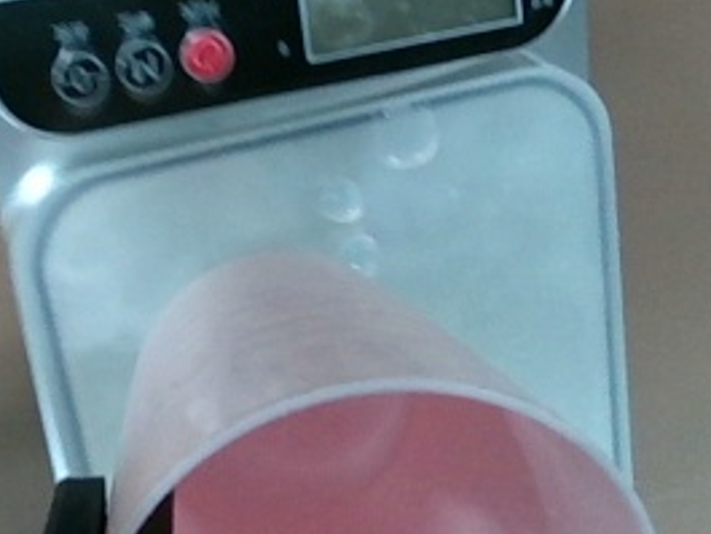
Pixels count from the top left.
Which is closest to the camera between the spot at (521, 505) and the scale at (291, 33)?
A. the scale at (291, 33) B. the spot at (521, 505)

B. the spot at (521, 505)

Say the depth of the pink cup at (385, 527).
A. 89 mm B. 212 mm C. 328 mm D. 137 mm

B. 212 mm

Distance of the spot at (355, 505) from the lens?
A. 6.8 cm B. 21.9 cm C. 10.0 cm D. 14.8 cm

B. 21.9 cm

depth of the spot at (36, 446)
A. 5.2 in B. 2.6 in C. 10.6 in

C. 10.6 in

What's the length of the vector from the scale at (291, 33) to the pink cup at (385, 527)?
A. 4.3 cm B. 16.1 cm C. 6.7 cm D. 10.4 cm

D. 10.4 cm

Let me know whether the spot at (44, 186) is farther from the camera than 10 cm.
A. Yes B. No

A. Yes

